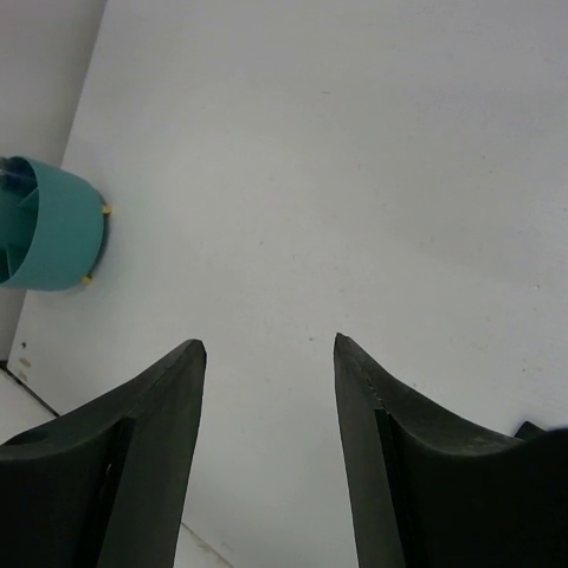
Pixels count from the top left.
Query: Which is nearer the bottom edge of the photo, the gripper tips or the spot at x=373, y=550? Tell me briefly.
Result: The spot at x=373, y=550 is nearer the bottom of the photo than the gripper tips.
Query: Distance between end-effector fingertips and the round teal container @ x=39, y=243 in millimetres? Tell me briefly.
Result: 419 millimetres in a straight line.
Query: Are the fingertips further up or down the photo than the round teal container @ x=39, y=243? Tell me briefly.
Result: In the photo, the fingertips appear further down.
